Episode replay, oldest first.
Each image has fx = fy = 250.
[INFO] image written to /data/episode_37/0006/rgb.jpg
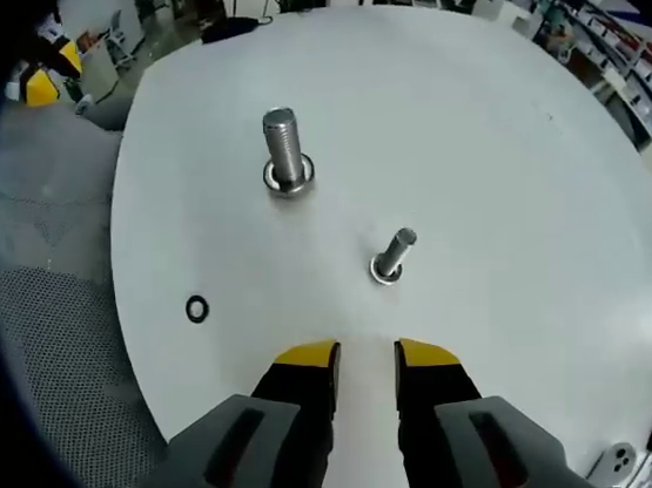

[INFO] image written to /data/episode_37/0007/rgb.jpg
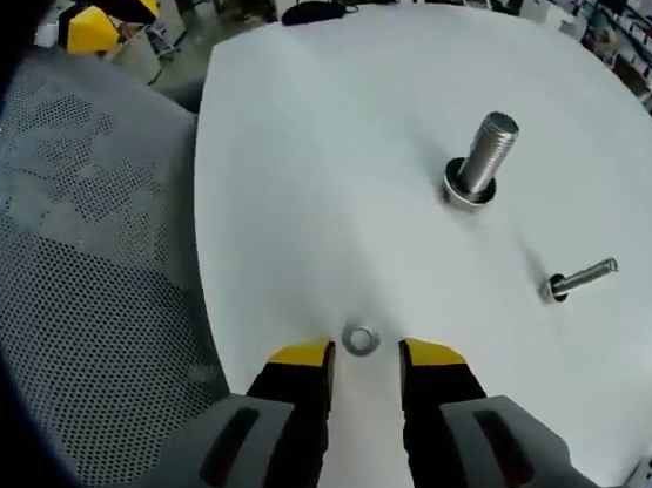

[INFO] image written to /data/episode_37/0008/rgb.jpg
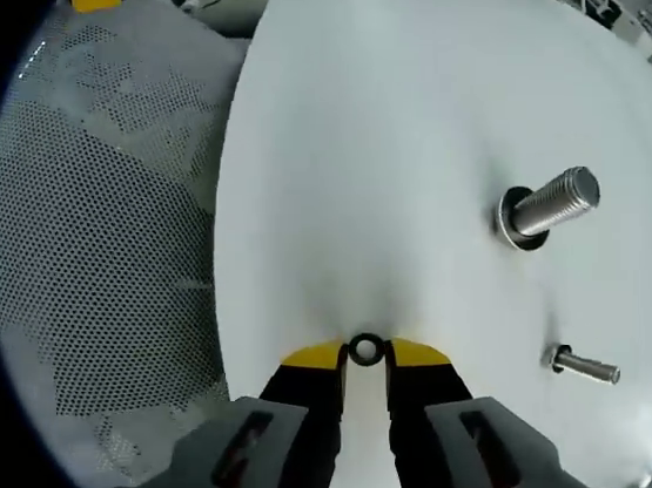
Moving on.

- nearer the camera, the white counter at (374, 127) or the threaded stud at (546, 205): The threaded stud
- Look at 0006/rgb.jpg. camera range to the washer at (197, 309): 0.150 m
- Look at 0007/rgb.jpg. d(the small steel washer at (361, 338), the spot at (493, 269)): 0.090 m
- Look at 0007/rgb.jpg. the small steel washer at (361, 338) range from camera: 0.126 m
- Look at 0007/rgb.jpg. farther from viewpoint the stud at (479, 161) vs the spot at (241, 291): The spot at (241, 291)
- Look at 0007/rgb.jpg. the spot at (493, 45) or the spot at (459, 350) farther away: The spot at (493, 45)
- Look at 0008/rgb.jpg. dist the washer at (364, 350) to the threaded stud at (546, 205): 0.114 m
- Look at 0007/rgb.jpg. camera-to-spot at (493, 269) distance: 0.126 m
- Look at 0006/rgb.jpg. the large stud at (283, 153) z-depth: 0.139 m
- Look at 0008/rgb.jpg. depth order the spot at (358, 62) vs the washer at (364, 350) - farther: The spot at (358, 62)
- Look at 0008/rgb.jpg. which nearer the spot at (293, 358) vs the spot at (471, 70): The spot at (293, 358)
